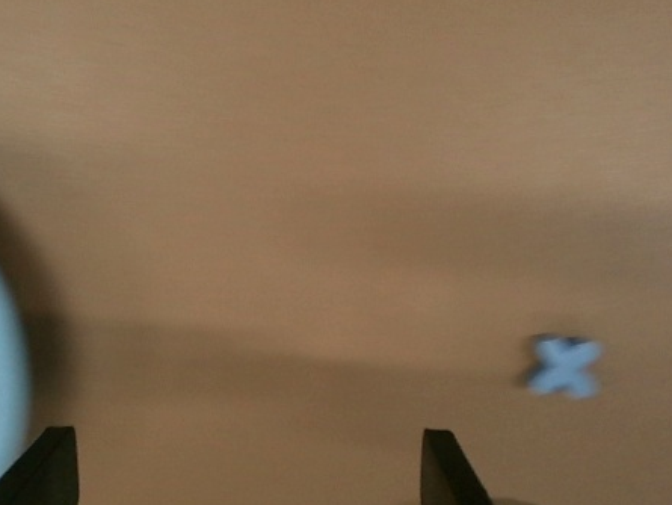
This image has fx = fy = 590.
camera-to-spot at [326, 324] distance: 250 millimetres
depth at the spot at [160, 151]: 234 millimetres
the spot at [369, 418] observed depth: 257 millimetres
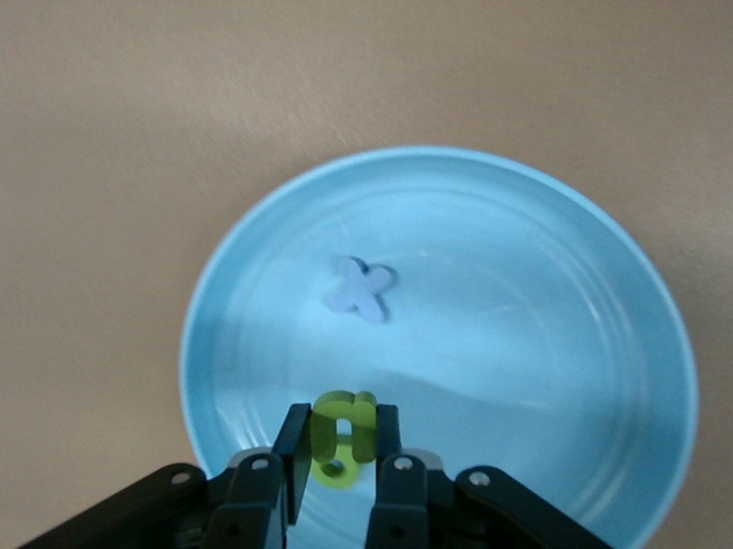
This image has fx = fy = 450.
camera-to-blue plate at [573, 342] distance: 180 millimetres
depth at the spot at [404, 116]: 180 millimetres
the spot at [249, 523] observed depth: 88 millimetres
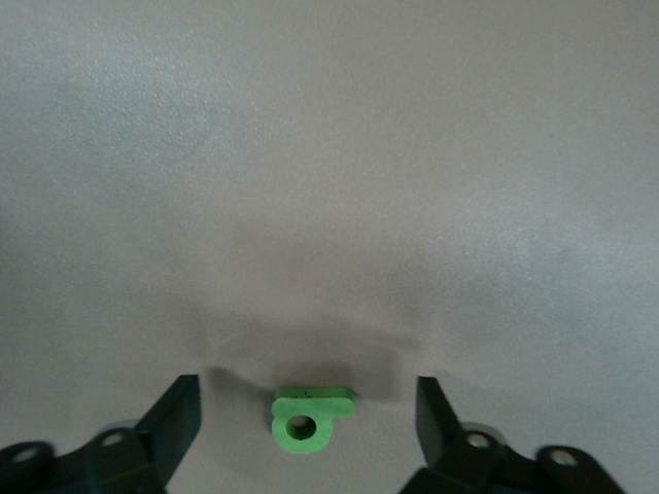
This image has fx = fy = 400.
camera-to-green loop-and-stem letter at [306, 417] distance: 162 millimetres
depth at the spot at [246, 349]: 158 millimetres
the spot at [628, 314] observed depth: 158 millimetres
